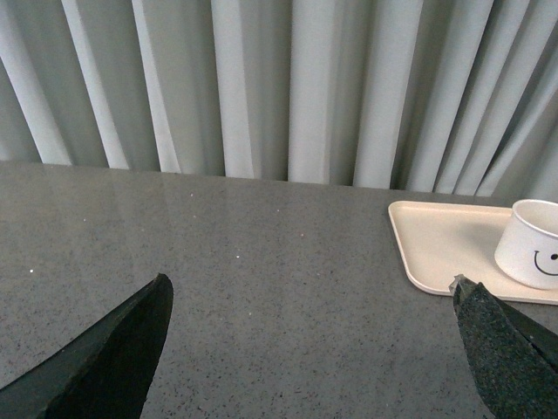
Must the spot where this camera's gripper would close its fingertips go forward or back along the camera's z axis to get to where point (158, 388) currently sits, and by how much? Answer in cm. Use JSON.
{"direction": "forward", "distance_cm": 22.1}

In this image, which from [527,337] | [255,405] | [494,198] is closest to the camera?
[527,337]

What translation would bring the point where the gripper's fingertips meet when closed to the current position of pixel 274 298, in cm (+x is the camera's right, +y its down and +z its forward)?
(-1.4, 8.0, 32.1)

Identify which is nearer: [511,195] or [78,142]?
[511,195]

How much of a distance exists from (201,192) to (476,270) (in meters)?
0.469

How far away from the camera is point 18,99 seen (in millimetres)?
671

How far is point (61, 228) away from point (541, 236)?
664 millimetres

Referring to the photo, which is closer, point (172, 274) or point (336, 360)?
point (336, 360)

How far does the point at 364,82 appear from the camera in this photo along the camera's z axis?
601mm

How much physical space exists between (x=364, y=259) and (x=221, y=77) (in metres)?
0.384

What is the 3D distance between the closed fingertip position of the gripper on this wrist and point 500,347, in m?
0.049

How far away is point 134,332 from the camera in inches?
3.05

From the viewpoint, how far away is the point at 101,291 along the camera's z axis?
1.403 feet

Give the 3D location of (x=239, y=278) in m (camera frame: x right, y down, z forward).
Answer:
(-0.050, 0.083, 0.452)

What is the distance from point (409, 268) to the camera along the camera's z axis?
1.550 ft

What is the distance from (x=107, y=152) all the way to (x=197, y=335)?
20.15 inches

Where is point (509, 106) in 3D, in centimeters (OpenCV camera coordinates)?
(37.7, -17.7, 56.1)

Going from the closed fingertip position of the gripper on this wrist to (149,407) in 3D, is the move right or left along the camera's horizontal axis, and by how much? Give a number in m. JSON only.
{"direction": "left", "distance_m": 0.123}

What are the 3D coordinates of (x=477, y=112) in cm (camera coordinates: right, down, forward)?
(32.8, -16.9, 56.9)

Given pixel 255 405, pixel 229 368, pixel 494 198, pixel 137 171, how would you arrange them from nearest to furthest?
pixel 255 405
pixel 229 368
pixel 494 198
pixel 137 171

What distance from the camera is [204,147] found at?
71.9 cm

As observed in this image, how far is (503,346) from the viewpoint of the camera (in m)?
0.079

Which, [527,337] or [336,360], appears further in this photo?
[336,360]

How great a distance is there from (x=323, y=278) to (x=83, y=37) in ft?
1.793

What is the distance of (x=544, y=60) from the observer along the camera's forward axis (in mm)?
538

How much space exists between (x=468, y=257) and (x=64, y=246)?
58.8 centimetres

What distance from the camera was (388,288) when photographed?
44.0cm
